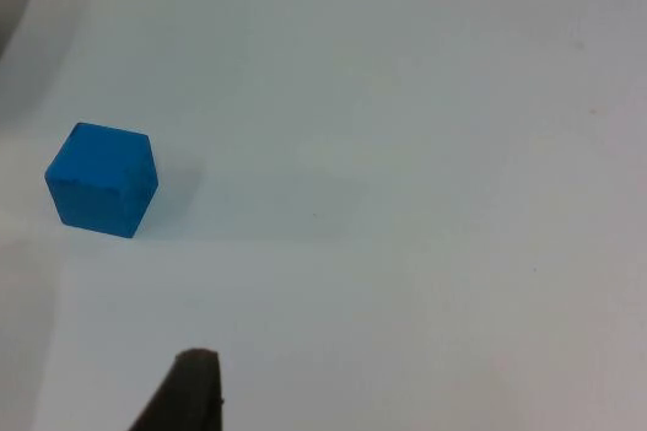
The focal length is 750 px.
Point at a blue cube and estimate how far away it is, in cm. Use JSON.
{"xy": [101, 178], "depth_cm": 44.9}
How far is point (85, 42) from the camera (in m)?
0.611
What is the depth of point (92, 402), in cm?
40.9
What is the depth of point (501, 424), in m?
0.391
